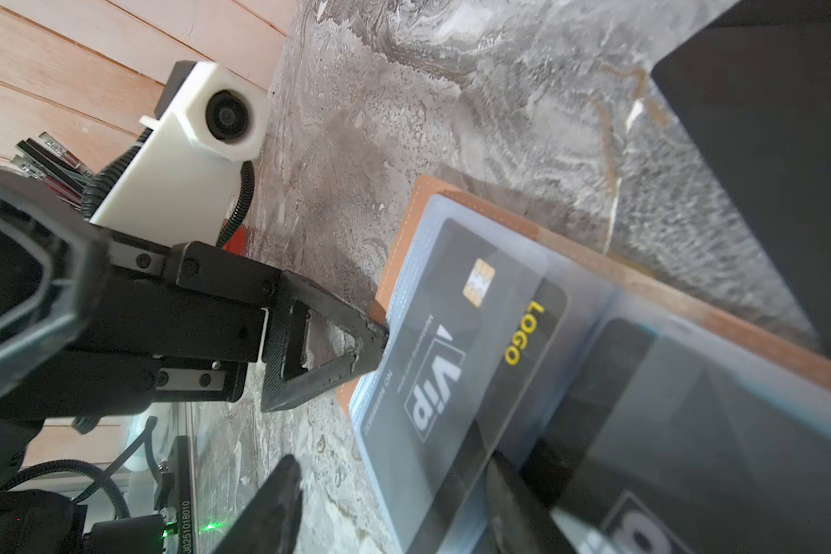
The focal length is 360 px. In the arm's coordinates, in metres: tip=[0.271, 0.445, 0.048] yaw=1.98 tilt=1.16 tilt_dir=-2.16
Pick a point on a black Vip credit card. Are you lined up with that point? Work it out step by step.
Black Vip credit card: pixel (453, 375)
Going straight down, the gripper lands at: (447, 469)
Error right in the image ≈ 0.005 m
Error up in the image ≈ 0.025 m
Image right, in the arm's axes = (cos(yaw), sin(yaw)) = (cos(1.98), sin(1.98)) = (-0.398, 0.917)
Image up, in the arm's axes = (-sin(yaw), cos(yaw)) = (-0.917, -0.398)
Move = error right × image right + error up × image up = 0.005 × (-0.398, 0.917) + 0.025 × (-0.917, -0.398) = (-0.025, -0.005) m
New position = tip + move = (0.271, 0.445) + (-0.025, -0.005) = (0.246, 0.440) m
Distance to move = √((-0.025)² + (-0.005)²) = 0.025 m
Lined up (within 0.02 m)? 0.025 ≥ 0.02, so no
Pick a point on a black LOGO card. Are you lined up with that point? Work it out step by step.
Black LOGO card: pixel (531, 335)
Going straight down, the gripper lands at: (447, 469)
Error right in the image ≈ 0.035 m
Error up in the image ≈ 0.031 m
Image right, in the arm's axes = (cos(yaw), sin(yaw)) = (cos(1.98), sin(1.98)) = (-0.398, 0.917)
Image up, in the arm's axes = (-sin(yaw), cos(yaw)) = (-0.917, -0.398)
Move = error right × image right + error up × image up = 0.035 × (-0.398, 0.917) + 0.031 × (-0.917, -0.398) = (-0.042, 0.020) m
New position = tip + move = (0.271, 0.445) + (-0.042, 0.020) = (0.229, 0.465) m
Distance to move = √((-0.042)² + 0.020²) = 0.047 m
Lined up (within 0.02 m)? 0.047 ≥ 0.02, so no
